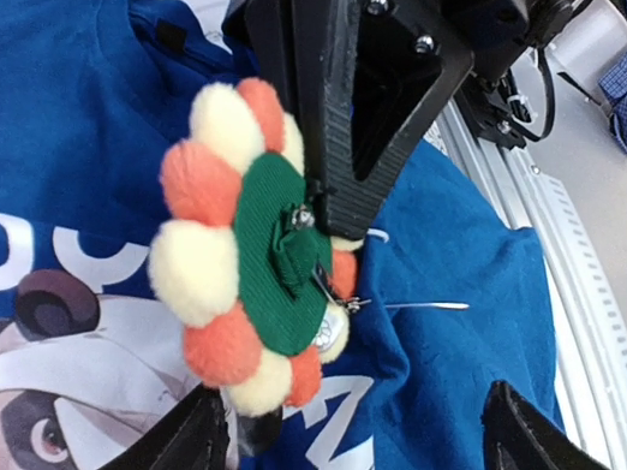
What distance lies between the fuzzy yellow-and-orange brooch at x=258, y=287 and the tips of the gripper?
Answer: 4.7 centimetres
